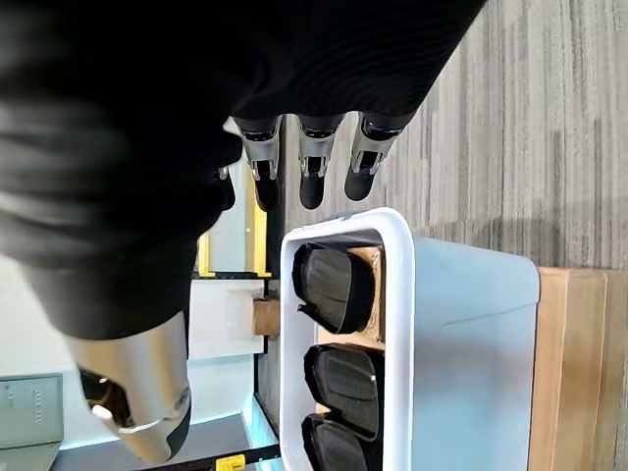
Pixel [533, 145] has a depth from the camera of 60.7 cm.
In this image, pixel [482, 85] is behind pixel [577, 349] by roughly 24.6 cm.
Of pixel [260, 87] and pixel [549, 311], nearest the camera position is pixel [260, 87].
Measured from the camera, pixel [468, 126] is 73.1 cm away.
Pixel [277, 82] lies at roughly 6.5 cm from the camera.
